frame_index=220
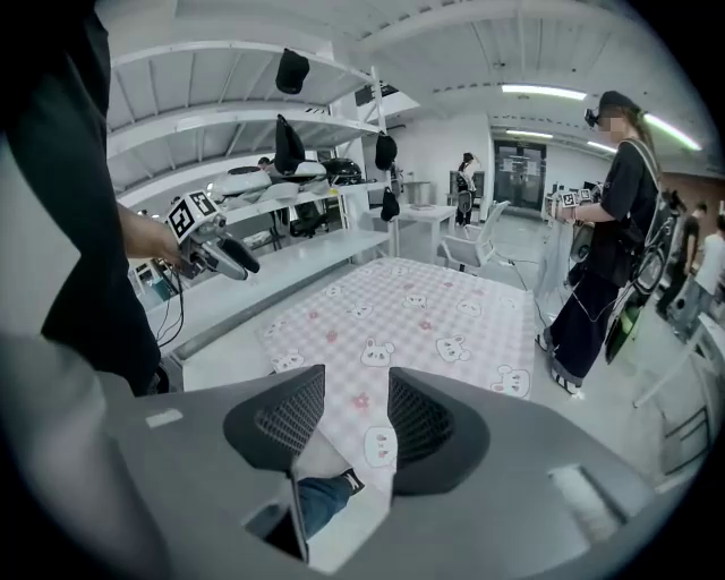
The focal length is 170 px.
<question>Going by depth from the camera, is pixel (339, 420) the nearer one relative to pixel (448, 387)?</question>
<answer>nope</answer>
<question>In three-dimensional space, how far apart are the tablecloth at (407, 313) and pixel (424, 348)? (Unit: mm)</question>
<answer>My estimate is 138 mm.</answer>
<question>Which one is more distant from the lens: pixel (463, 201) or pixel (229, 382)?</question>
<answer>Pixel (463, 201) is more distant.</answer>
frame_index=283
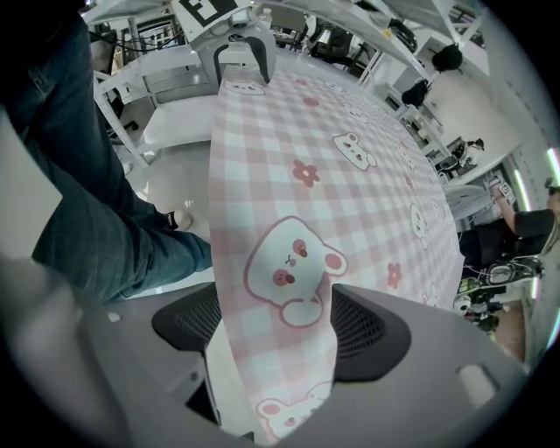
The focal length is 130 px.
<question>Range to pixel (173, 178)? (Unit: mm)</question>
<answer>Looks like 767 mm.</answer>
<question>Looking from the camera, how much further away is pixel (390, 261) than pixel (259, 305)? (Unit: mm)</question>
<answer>52 mm behind.</answer>
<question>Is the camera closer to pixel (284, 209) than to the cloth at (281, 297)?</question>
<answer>nope</answer>
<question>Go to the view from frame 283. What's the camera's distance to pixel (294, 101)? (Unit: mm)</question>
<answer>Roughly 195 mm from the viewpoint.</answer>
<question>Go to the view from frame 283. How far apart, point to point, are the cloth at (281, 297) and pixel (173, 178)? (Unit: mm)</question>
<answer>It's about 1057 mm.</answer>
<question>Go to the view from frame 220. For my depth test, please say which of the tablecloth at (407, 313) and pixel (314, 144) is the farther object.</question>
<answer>Farther: pixel (314, 144)</answer>
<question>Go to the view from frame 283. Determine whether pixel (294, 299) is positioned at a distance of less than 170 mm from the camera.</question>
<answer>yep</answer>
